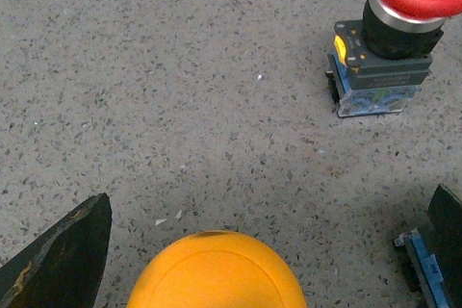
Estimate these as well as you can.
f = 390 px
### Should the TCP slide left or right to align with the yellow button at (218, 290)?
Left

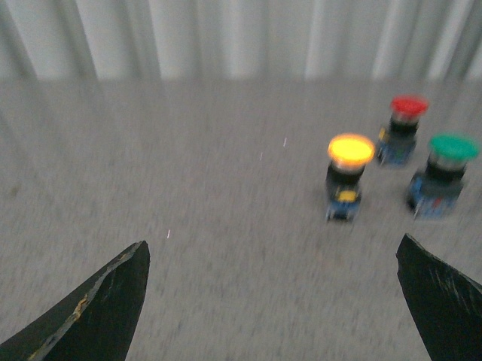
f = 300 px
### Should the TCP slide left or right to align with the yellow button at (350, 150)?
Right

